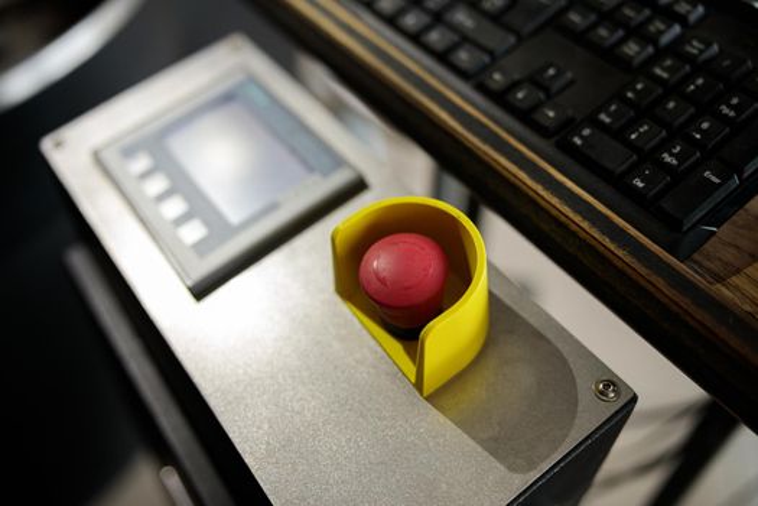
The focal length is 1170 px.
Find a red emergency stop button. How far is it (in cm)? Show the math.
Position in the image: (404, 279)
Endpoints: (397, 234), (412, 330)
Size in pixels = √((412 - 397)² + (330 - 234)²) = 97 px
Physical size ≈ 4.0 cm
Depth = focal length × physical size / size in pixels = 1170 × 4.0 / 97 = 48.2 cm
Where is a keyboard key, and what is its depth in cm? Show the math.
Position in the image: (698, 194)
Endpoints: (667, 219), (729, 169)
Size in pixels = √((729 - 667)² + (219 - 169)²) = 80 px
Physical size ≈ 3.4 cm
Depth = focal length × physical size / size in pixels = 1170 × 3.4 / 80 = 49.7 cm
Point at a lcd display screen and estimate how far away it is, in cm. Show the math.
Position in the image: (234, 159)
Endpoints: (181, 122), (285, 193)
Size in pixels = √((285 - 181)² + (193 - 122)²) = 126 px
Physical size ≈ 6.1 cm
Depth = focal length × physical size / size in pixels = 1170 × 6.1 / 126 = 56.6 cm
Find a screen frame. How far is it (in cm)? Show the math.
Position in the image: (249, 230)
Endpoints: (122, 193), (364, 187)
Size in pixels = √((364 - 122)² + (193 - 187)²) = 242 px
Physical size ≈ 11.3 cm
Depth = focal length × physical size / size in pixels = 1170 × 11.3 / 242 = 54.6 cm
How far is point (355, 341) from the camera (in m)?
0.51
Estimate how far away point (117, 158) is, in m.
0.57
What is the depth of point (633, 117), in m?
0.53
